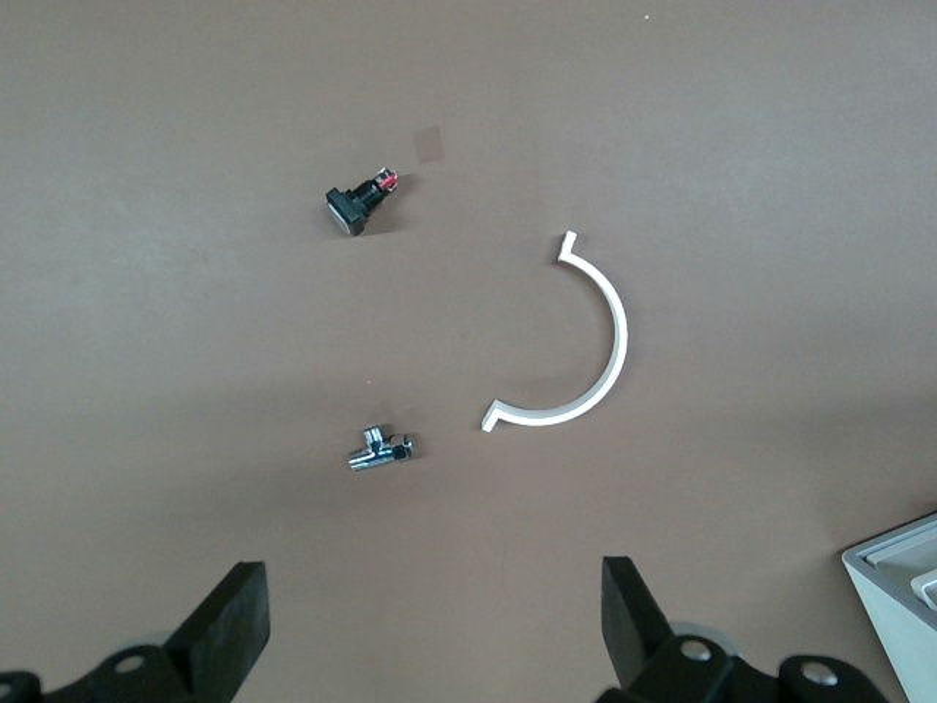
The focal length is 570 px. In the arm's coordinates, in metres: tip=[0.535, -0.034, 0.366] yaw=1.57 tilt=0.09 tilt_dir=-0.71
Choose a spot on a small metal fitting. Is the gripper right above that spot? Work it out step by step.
Small metal fitting: at (382, 447)
Going straight down, the gripper lands at: (485, 363)
Gap right in the picture ≈ -0.097 m
Gap up in the picture ≈ -0.076 m
Picture right, in the arm's axes = (cos(yaw), sin(yaw)) = (cos(1.57), sin(1.57)) = (0.001, 1.000)
Picture up, in the arm's axes = (-sin(yaw), cos(yaw)) = (-1.000, 0.001)
Move = gap right * picture right + gap up * picture up = -0.097 * (0.001, 1.000) + (-0.076) * (-1.000, 0.001) = (0.076, -0.097) m
Goal = tip + move = (0.535, -0.034) + (0.076, -0.097) = (0.611, -0.131) m
Length of the move = sqrt(0.076^2 + (-0.097)^2) = 0.123 m
Lined up (within 0.02 m)? 0.123 >= 0.02, so no
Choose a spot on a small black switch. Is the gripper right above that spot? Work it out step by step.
Small black switch: at (357, 204)
Going straight down, the gripper lands at: (485, 363)
Gap right in the picture ≈ -0.104 m
Gap up in the picture ≈ 0.143 m
Picture right, in the arm's axes = (cos(yaw), sin(yaw)) = (cos(1.57), sin(1.57)) = (0.001, 1.000)
Picture up, in the arm's axes = (-sin(yaw), cos(yaw)) = (-1.000, 0.001)
Move = gap right * picture right + gap up * picture up = -0.104 * (0.001, 1.000) + 0.143 * (-1.000, 0.001) = (-0.143, -0.104) m
Goal = tip + move = (0.535, -0.034) + (-0.143, -0.104) = (0.392, -0.138) m
Length of the move = sqrt((-0.143)^2 + (-0.104)^2) = 0.177 m
Lined up (within 0.02 m)? 0.177 >= 0.02, so no
